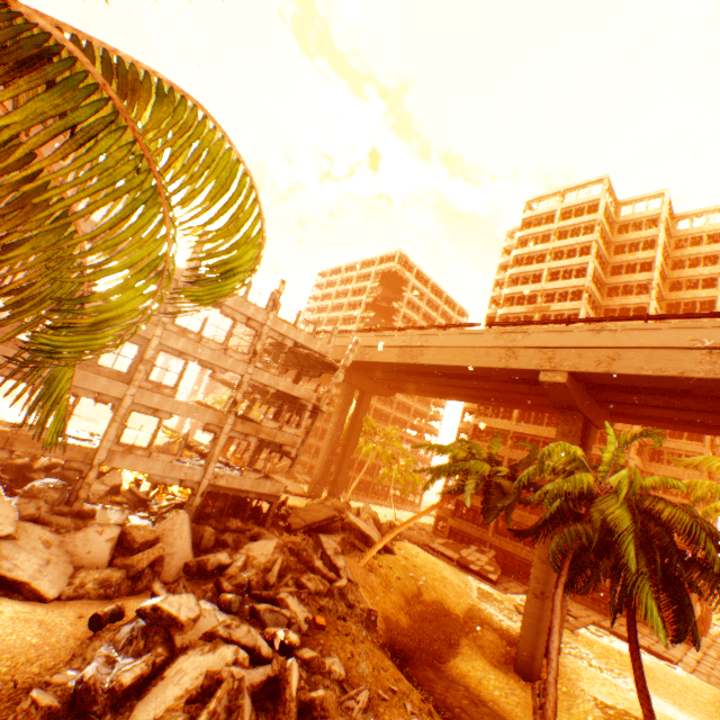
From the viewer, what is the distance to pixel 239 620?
40.9 ft

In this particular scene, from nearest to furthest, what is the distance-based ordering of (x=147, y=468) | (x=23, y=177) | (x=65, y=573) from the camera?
(x=23, y=177) → (x=65, y=573) → (x=147, y=468)

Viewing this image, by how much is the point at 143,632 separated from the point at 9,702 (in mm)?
2747

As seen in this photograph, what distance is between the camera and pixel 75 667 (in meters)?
9.52

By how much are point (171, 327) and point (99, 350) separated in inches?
686

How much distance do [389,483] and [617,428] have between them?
37.2 meters

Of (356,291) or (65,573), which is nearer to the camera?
(65,573)

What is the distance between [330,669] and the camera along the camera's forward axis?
11.4 metres

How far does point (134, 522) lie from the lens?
51.7 ft

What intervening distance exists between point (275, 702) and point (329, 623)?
18.8 feet

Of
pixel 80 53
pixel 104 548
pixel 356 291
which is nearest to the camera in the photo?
pixel 80 53

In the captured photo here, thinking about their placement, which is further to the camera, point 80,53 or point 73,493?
point 73,493

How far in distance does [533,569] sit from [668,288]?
4383 cm

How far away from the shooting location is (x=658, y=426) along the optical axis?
88.1 ft

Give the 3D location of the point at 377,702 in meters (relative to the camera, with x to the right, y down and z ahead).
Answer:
(0.53, 10.47, 11.00)

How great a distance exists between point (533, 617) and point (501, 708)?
5.58 metres

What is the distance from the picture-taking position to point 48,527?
14.0 meters

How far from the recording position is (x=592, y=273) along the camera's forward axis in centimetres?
4209

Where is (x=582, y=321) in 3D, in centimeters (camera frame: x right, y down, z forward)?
(1381, -241, 2238)

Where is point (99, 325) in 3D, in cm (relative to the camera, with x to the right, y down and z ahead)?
(-170, -22, 236)

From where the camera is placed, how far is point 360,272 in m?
69.9

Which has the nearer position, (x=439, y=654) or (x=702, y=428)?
(x=439, y=654)

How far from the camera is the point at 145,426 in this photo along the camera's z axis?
2943 inches
